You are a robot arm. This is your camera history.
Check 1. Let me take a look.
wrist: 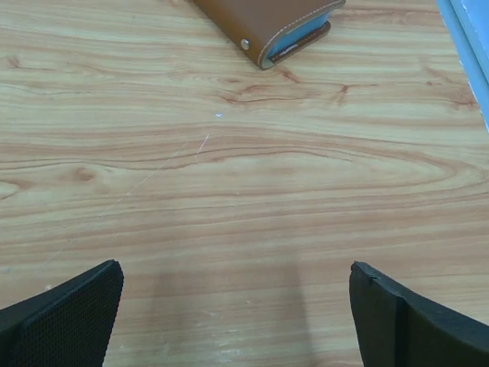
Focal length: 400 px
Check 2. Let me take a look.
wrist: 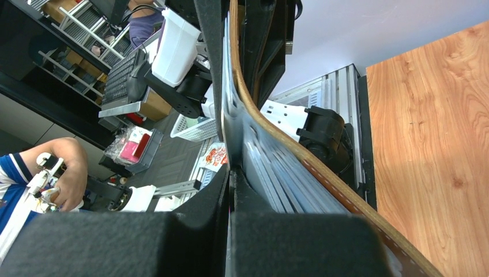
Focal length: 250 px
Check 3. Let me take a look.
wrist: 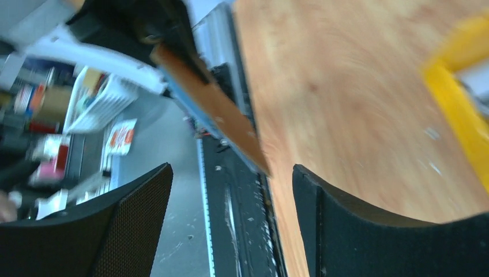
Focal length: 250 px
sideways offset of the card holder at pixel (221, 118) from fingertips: 0.012 meters left
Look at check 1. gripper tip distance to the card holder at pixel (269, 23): 0.167 meters
